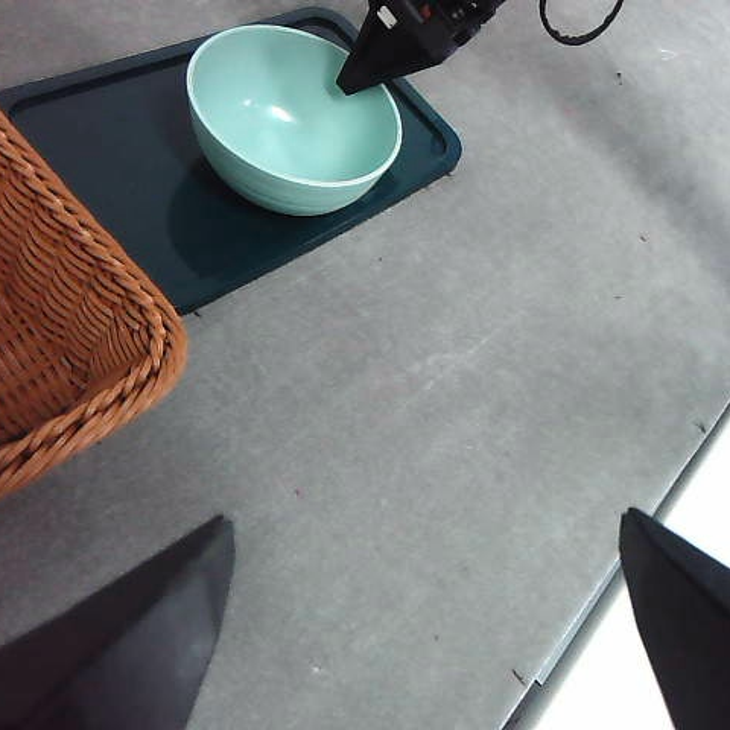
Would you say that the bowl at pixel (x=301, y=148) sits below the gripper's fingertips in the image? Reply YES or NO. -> NO
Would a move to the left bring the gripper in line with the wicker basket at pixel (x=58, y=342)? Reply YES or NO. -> YES
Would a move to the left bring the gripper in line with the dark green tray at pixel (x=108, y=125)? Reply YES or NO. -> YES
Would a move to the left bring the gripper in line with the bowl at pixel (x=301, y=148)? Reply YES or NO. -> YES
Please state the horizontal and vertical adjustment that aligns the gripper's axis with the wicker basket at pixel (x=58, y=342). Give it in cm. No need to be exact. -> 17 centimetres left, 3 centimetres down
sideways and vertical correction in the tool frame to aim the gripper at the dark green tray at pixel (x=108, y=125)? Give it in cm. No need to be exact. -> 19 centimetres left, 6 centimetres up
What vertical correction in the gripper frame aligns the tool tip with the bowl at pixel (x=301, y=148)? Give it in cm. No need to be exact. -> 5 centimetres up
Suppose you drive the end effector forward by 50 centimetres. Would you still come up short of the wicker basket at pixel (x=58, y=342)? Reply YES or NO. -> NO
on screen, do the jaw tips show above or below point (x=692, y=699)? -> above
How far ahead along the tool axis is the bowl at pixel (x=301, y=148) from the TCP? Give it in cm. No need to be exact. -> approx. 36 centimetres
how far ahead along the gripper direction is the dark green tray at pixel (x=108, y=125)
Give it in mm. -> approx. 320 millimetres
